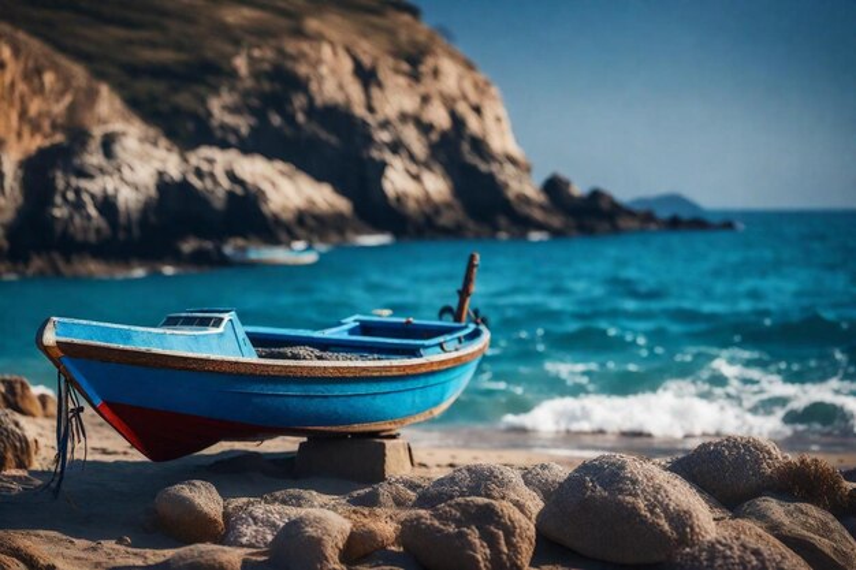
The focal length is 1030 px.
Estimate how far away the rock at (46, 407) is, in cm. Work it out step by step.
Edge pixels: (44, 393), (52, 418)
Actual size ≈ 37.3 cm
Size in pixels = √((52 - 44)² + (418 - 393)²) = 26 px
Distance from the camera = focal length × actual size / size in pixels = 1030 × 37.3 / 26 = 1477.7 cm
